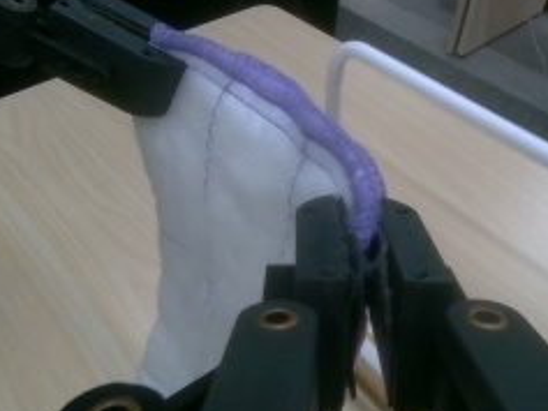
**Question:** Given the surface at (535, 81) and the surface at (310, 56), return the one closer to the camera.
**Answer:** The surface at (310, 56)

**Question:** Given the surface at (403, 19) and the surface at (216, 95), return the one closer to the camera.
**Answer:** The surface at (216, 95)

**Question:** need distance the surface at (442, 33) to the surface at (535, 81)
**Answer:** About 0.39 meters

